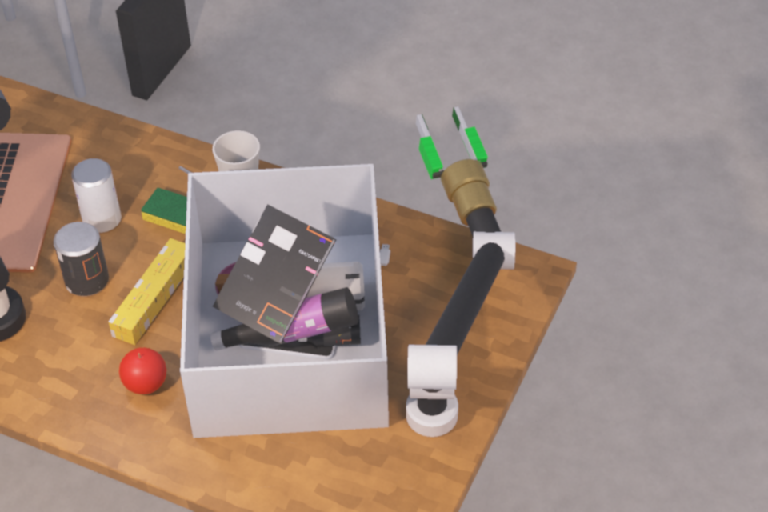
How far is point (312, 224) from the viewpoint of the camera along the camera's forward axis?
258.3 centimetres

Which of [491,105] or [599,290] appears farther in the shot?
[491,105]

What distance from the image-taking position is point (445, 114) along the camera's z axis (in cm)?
385.1

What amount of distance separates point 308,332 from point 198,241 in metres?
0.286

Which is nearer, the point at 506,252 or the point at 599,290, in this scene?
the point at 506,252

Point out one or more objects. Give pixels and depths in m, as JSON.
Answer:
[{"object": "box", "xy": [150, 294], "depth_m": 2.484}]

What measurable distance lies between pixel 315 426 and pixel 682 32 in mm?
2098

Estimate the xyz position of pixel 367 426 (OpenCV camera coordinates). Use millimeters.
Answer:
(-25, 261, 2349)

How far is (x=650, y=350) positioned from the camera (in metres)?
3.356

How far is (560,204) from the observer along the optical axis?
3.644m

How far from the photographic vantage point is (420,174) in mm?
3717

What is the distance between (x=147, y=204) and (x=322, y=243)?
42.1cm

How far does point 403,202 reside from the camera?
365.6 cm

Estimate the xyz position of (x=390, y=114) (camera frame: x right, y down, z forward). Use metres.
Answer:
(0.017, -0.356, 3.854)

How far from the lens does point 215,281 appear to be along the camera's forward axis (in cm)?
251.3

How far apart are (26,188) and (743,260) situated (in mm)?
1683

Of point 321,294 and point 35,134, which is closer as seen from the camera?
point 321,294

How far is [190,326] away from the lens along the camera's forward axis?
2347 millimetres
